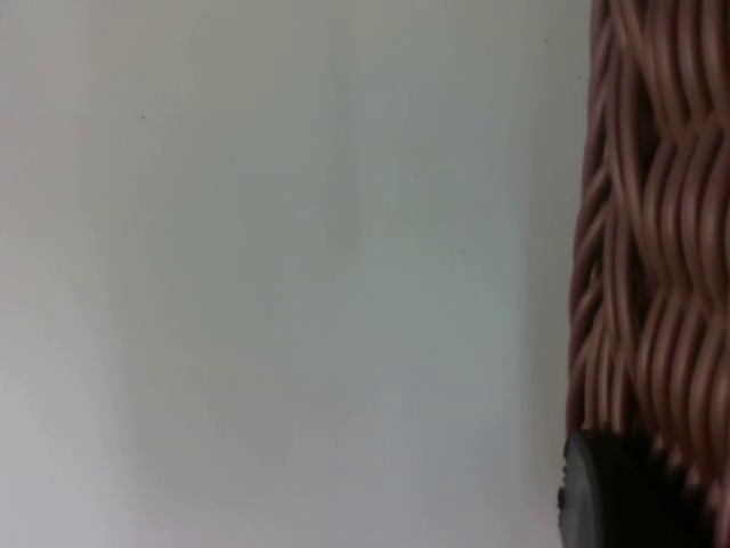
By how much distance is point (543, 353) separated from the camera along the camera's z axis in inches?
10.63

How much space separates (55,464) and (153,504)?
35mm

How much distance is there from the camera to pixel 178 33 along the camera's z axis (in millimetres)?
221

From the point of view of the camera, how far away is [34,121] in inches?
8.38

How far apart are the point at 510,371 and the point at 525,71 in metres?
0.110

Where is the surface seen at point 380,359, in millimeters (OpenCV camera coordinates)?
(4, 26, 254)

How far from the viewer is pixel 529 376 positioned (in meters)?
0.270

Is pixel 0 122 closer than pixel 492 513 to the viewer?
Yes

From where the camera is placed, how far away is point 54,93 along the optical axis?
0.699 ft

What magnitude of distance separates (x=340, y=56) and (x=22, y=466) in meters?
0.168

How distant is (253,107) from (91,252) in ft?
0.229

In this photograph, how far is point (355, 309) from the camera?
24.9 centimetres

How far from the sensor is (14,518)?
0.229m

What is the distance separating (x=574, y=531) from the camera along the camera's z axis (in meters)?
0.112

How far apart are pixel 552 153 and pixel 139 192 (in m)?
0.147

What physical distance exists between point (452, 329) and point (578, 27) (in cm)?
11.9

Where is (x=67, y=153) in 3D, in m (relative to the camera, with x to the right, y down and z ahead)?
(-0.093, -0.041, 0.217)

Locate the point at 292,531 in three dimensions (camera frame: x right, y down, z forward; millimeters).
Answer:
(-28, 88, 253)

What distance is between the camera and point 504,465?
0.893 feet
